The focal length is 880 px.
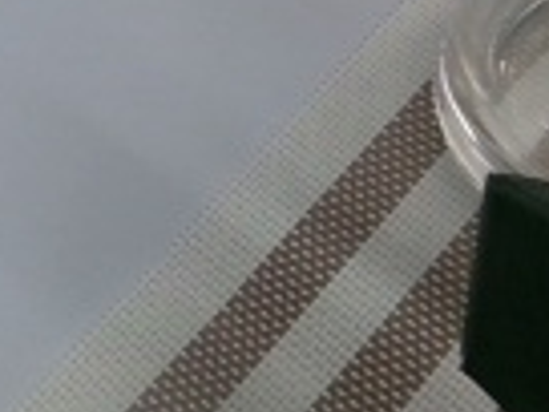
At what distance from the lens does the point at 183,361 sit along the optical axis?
0.534ft

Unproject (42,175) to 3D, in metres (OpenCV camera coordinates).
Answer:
(-0.047, -0.006, 0.173)

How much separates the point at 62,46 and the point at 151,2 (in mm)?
22

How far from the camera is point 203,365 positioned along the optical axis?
0.534ft

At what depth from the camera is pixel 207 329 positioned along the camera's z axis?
0.544ft

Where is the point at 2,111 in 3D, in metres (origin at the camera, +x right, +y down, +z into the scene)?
(-0.057, -0.020, 0.177)

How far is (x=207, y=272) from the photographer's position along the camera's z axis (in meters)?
0.170

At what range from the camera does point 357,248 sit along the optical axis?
0.570 feet

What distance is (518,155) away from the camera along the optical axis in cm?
16.5

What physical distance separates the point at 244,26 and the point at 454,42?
42 millimetres

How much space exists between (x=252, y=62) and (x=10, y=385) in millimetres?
82

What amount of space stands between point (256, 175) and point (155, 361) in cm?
4.2

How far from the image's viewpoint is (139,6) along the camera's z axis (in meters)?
0.189

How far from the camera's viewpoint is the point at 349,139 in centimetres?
18.2

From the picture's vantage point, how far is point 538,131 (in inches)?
6.08

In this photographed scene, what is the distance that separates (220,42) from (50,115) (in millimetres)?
39

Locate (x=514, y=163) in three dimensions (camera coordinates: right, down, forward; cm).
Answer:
(4.0, -0.8, 16.7)
